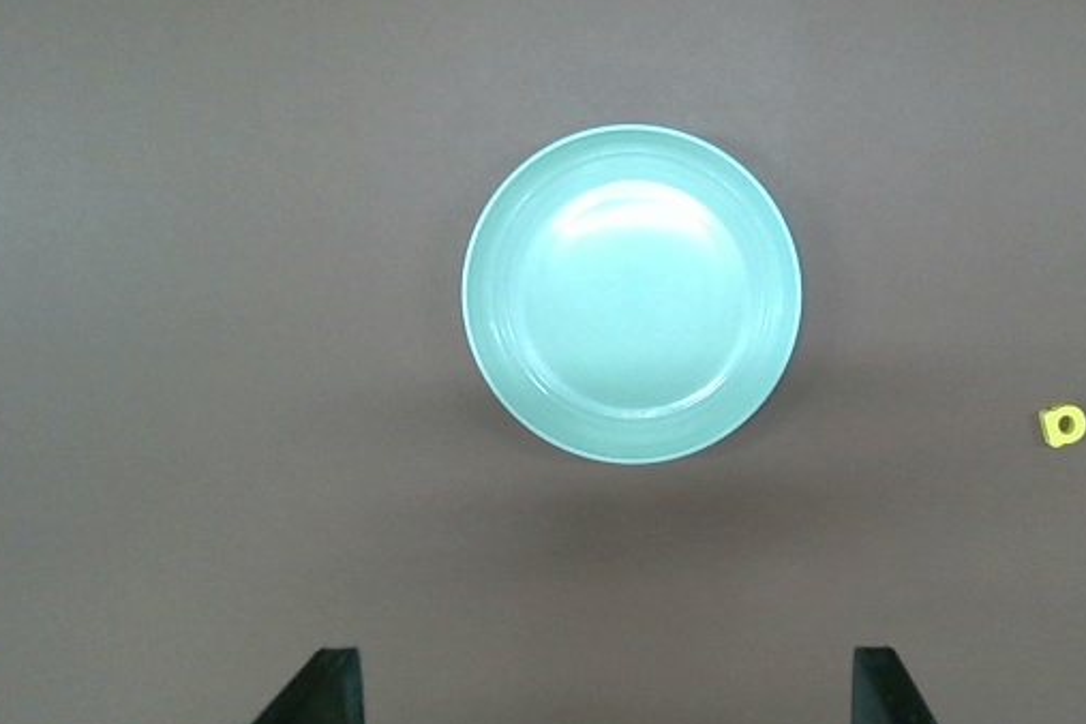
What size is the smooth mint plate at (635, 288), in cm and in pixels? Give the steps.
Physical size ~ 19.6 cm
Opposite edges: (463, 293), (800, 293)
Apparent size = 800 - 463 = 337 px
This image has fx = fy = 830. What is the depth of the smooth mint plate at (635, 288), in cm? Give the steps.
Distance from the camera = focal length * physical size / apparent size = 830 * 19.6 / 337 = 48.3 cm
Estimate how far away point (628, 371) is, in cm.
50.7
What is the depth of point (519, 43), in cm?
49.0
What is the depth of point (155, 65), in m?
0.491
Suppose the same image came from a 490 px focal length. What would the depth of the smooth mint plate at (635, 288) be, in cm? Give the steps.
Distance from the camera = focal length * physical size / apparent size = 490 * 19.6 / 337 = 28.5 cm
